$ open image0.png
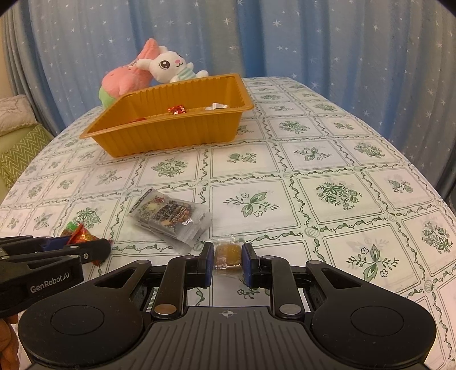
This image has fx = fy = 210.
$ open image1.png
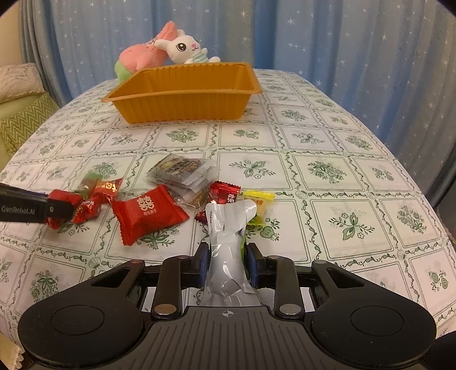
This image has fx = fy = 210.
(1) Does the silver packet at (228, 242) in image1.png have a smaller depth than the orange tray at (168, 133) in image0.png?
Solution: yes
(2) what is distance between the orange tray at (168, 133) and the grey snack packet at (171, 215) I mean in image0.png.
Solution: roughly 6.1 in
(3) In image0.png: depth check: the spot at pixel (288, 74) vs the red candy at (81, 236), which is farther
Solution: the spot at pixel (288, 74)
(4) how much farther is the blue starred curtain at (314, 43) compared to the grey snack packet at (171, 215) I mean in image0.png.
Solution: roughly 16.7 in
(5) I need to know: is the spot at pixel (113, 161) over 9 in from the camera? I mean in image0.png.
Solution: yes
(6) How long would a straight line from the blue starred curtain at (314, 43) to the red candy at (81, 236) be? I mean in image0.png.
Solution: roughly 35.6 in
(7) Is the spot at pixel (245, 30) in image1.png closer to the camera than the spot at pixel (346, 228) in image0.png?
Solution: no
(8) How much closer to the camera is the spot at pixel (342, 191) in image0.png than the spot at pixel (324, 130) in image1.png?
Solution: 4.8 in
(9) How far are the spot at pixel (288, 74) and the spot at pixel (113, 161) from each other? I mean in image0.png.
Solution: roughly 27.9 in
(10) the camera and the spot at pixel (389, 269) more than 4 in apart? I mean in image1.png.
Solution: yes
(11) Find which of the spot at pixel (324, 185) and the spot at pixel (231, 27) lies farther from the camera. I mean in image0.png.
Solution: the spot at pixel (231, 27)
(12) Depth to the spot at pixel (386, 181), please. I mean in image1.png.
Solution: roughly 9.6 in
